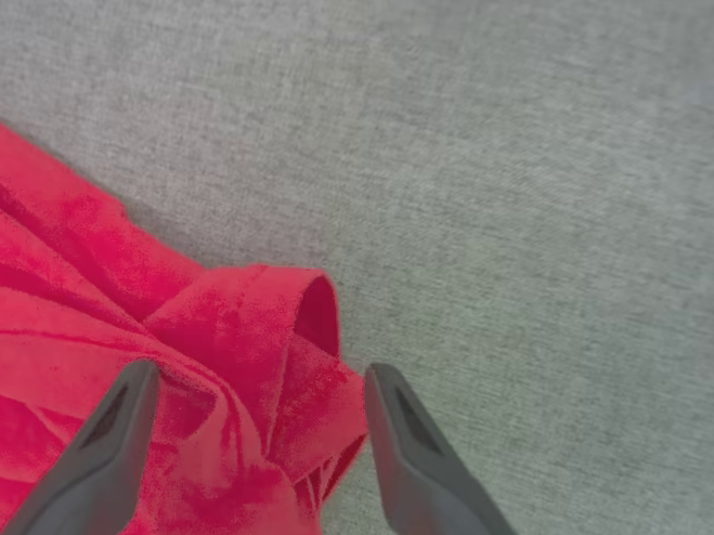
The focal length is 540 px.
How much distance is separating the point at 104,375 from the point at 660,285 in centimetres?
13.0

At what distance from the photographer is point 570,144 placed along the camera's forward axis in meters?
0.14

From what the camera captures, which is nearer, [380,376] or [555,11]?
[380,376]

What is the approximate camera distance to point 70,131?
12.9 cm

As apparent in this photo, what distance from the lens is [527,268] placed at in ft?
0.45

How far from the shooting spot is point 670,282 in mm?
140

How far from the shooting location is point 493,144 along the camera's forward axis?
136mm

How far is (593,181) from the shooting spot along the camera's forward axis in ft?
0.45

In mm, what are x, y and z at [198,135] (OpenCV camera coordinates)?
(-40, -33, 131)

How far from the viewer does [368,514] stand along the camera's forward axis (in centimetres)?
13.9

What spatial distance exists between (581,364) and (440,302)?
0.04 meters

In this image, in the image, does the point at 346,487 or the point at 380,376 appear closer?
the point at 380,376

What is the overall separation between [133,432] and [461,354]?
83mm

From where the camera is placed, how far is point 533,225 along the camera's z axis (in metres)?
0.14

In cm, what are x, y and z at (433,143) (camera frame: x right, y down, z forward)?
(1.8, -3.0, 13.5)

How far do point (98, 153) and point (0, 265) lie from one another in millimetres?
38

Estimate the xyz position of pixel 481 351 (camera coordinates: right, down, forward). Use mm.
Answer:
(30, 21, 138)

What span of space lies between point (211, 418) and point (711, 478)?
120mm

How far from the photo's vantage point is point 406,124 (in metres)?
0.14
